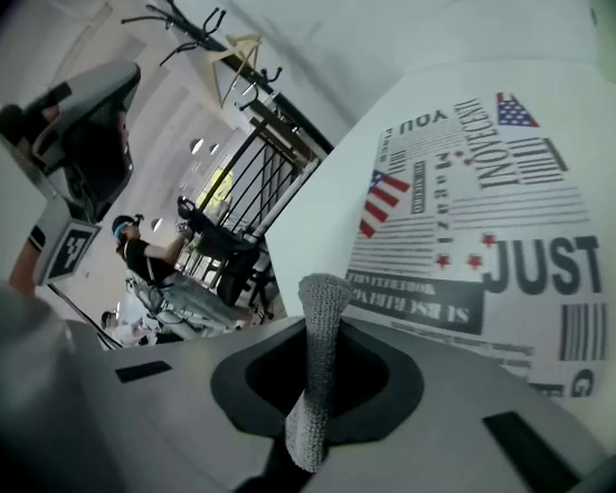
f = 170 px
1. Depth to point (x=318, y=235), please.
I'd say 25.2 cm.
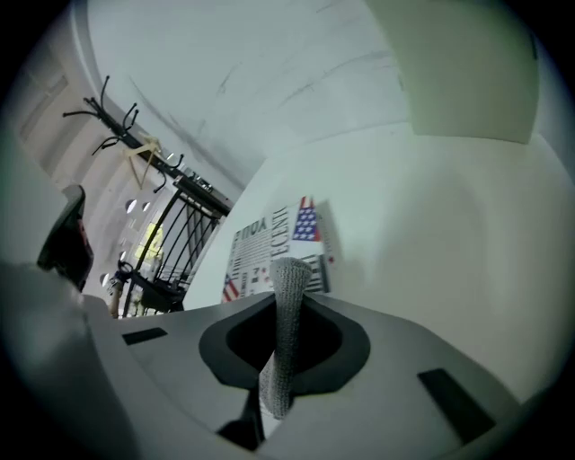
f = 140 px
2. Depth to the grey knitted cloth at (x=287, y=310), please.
I'd say 8.6 cm.
